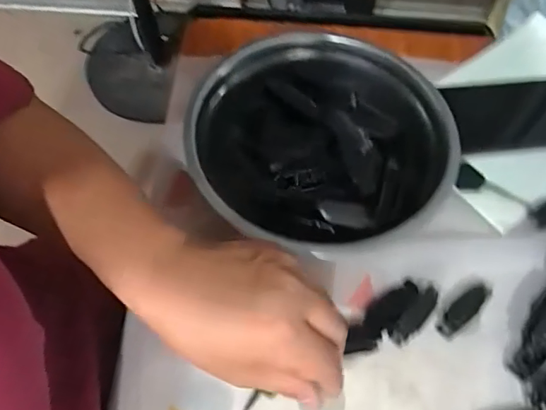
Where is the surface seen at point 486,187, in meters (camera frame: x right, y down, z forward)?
(0.182, -0.015, 0.396)

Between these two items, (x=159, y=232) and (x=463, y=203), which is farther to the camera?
(x=463, y=203)

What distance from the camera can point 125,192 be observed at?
28.9cm

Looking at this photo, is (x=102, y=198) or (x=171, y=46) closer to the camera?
(x=102, y=198)

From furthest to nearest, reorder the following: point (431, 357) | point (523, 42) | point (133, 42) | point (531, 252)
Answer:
point (133, 42) → point (523, 42) → point (531, 252) → point (431, 357)

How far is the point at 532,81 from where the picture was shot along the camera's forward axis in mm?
451

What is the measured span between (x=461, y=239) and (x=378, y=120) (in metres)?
0.119

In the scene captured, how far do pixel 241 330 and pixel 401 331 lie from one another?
0.505 feet

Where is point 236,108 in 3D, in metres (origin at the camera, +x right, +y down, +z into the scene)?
(-0.030, -0.079, 0.391)

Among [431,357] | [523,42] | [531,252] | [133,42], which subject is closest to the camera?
[431,357]

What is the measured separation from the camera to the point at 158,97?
1193 mm

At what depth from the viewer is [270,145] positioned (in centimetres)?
38.8

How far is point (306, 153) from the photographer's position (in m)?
0.380

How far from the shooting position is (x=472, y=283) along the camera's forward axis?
359mm

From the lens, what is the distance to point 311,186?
0.361 metres

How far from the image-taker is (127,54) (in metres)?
1.180

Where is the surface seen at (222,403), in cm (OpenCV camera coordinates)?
(-3.4, 13.4, 32.2)

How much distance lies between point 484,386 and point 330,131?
0.720 ft

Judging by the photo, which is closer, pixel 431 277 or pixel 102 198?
pixel 102 198

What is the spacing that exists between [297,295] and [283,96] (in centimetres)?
19.5

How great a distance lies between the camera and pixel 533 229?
38.2 centimetres

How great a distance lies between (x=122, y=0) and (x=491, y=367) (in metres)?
1.243

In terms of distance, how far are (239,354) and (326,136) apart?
199mm
